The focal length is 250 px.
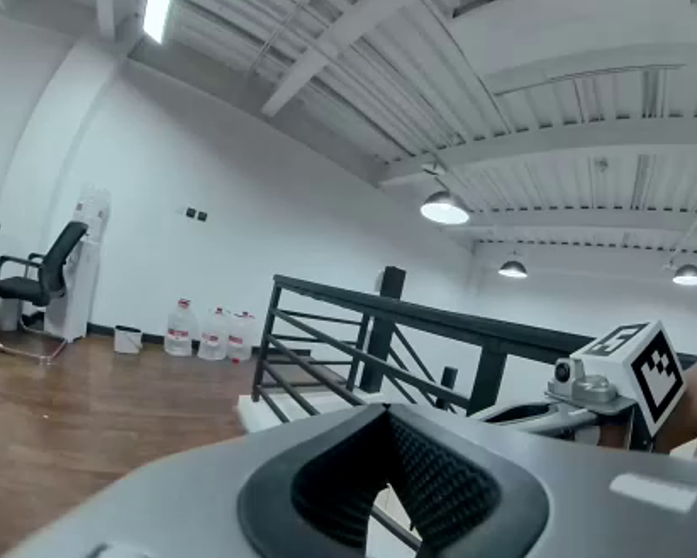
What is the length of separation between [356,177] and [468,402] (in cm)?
357.1

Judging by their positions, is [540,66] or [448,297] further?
[448,297]

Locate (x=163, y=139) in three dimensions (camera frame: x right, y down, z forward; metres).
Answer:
(-1.864, -1.369, 2.120)

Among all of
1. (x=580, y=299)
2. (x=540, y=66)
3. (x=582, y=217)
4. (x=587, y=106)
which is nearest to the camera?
(x=540, y=66)

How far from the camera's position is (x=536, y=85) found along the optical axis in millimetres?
1362

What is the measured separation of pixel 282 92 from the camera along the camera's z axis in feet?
7.431

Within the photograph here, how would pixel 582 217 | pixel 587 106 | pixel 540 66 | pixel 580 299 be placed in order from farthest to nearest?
pixel 580 299, pixel 582 217, pixel 587 106, pixel 540 66

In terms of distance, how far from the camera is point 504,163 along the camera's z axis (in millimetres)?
2432

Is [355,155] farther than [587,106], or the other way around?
[355,155]

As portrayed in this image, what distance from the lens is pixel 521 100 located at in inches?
72.44

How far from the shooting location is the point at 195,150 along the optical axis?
2.339 m

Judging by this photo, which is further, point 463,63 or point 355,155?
point 355,155

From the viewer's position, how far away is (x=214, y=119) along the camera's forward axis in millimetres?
2386

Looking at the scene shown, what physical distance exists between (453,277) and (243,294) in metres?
4.605

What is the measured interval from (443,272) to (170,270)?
487.8 cm

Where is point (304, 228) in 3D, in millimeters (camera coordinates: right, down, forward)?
(-566, -647, 3229)

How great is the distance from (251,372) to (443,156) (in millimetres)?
3329

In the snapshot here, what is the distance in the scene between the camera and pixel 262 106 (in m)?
2.619

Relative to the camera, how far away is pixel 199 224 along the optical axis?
8.130 feet

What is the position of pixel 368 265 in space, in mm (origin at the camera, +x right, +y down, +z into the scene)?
(312, -213, 3940)

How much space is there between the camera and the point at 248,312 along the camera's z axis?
9.453 feet

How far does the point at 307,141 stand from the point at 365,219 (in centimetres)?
139.0

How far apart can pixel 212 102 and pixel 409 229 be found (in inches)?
138.25
